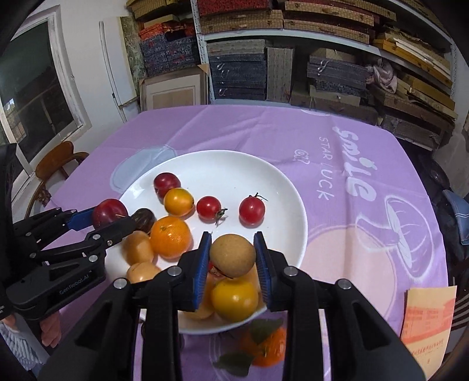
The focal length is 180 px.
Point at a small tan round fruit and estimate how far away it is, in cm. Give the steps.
Location: (232, 253)
Endpoints: (219, 270), (246, 239)
Size in the image = √((246 - 219)² + (270 - 239)²) = 41 px
True size ≈ 2.5 cm
Depth = focal length · true size / size in the image = 180 · 2.5 / 41 = 11.0 cm
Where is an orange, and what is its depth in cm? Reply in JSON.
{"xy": [170, 234], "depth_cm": 17.8}
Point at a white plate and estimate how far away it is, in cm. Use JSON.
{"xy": [230, 176], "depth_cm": 27.7}
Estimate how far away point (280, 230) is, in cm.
20.3
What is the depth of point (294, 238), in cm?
18.1
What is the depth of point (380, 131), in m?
0.377
